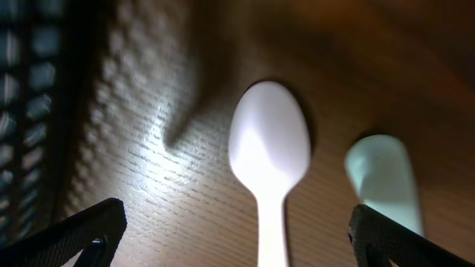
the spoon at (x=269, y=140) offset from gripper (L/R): 1.5 cm right
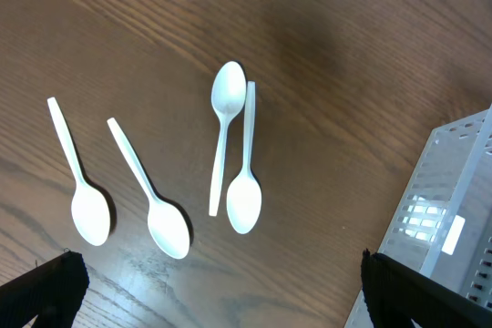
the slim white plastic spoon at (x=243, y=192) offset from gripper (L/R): 2.5 cm right
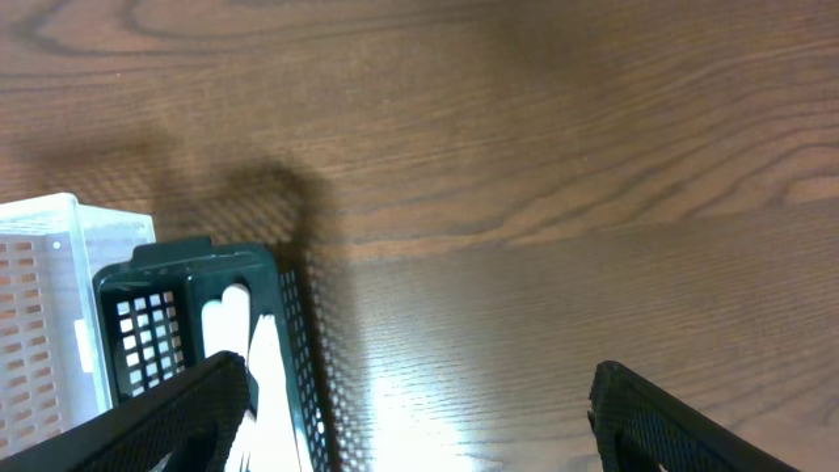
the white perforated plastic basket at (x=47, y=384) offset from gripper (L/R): 31.1 cm left
